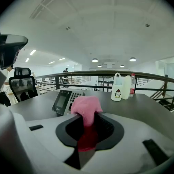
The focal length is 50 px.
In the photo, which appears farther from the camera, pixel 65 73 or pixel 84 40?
pixel 84 40

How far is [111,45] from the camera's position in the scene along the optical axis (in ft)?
10.171

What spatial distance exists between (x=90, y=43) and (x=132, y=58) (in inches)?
132.72

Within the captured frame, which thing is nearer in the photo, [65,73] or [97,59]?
[65,73]

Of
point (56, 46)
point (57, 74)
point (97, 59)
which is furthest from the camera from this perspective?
point (97, 59)

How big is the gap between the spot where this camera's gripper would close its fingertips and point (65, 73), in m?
0.947

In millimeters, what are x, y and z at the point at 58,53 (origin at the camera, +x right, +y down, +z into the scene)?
(-1796, -2058, 2612)

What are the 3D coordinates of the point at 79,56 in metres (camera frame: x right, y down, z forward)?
(-0.718, -2.847, 4.382)

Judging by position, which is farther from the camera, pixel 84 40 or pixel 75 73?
pixel 84 40

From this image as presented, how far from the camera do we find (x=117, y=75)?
24.95 inches

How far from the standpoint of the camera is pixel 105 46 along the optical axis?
3268mm

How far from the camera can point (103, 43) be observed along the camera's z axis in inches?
119.40

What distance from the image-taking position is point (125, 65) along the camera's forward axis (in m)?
5.388

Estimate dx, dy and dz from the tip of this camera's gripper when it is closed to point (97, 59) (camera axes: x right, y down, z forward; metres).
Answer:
(0.771, -2.229, 3.611)

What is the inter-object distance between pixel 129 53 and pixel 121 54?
0.838m

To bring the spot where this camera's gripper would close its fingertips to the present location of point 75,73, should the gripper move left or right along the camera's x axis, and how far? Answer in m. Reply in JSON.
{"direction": "left", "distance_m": 0.198}

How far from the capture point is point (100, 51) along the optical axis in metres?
4.181

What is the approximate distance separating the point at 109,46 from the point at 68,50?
10.473 ft

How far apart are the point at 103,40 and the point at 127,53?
2.831 meters

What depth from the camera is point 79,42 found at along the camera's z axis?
306.3 centimetres

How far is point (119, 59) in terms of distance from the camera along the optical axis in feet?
16.682

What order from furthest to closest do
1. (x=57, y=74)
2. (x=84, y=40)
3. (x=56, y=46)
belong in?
(x=84, y=40) → (x=56, y=46) → (x=57, y=74)

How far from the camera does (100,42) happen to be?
2.970 metres

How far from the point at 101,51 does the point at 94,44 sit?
1254 millimetres

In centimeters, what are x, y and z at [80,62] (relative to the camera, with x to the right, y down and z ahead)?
(-72.5, -244.6, 487.0)

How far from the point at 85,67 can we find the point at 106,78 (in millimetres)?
4157
